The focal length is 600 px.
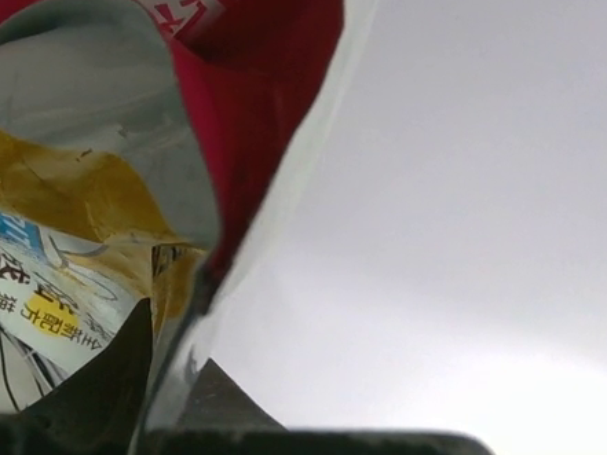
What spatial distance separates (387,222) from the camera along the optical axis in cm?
85.2

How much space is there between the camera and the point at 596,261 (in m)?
0.830

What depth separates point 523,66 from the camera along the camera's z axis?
835 millimetres

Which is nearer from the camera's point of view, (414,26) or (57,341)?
(57,341)

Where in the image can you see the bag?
[22,59]

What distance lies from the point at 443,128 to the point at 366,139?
100mm

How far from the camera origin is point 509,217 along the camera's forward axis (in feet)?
2.751

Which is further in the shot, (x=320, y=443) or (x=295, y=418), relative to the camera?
(x=295, y=418)

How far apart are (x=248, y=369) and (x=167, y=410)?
819 millimetres

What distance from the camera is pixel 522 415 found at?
84.0 centimetres

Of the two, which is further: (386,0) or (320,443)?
(386,0)

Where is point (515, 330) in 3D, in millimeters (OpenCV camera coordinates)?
(272, 136, 839)

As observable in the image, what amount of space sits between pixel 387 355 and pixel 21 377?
1.899ft

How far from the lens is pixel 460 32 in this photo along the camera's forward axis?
0.842 meters

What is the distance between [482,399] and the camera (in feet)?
2.770

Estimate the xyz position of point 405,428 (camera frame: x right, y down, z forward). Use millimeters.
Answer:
(137, 279, 854)

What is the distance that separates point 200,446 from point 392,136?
83.9cm

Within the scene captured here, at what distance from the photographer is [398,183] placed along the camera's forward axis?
2.792 ft
